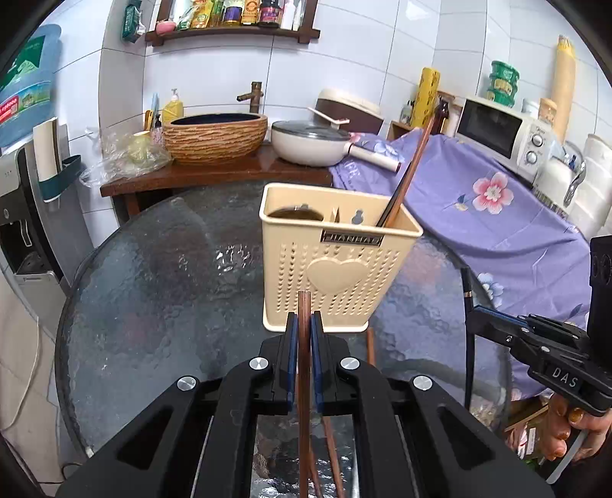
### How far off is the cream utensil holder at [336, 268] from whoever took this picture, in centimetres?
About 20.9 cm.

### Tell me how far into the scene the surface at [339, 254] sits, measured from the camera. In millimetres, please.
200 mm or so.

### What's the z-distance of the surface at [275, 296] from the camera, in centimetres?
Around 23.5 cm.

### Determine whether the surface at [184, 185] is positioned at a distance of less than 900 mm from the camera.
yes

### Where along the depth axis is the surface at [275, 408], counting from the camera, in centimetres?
Looks like 6.6 cm.

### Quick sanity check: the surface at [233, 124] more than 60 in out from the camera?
no

